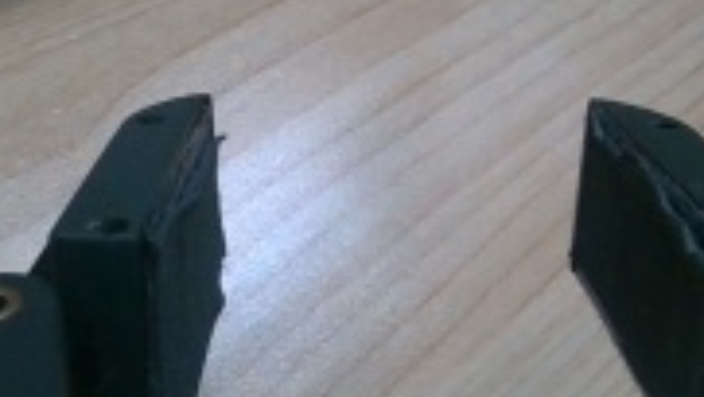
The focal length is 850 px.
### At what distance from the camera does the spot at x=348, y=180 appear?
The distance between the lens and the spot at x=348, y=180 is 6.1 inches.

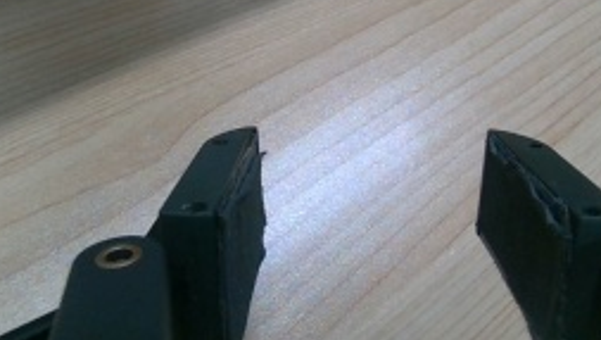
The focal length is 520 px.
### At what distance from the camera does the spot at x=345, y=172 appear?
The distance between the lens and the spot at x=345, y=172 is 6.1 inches.

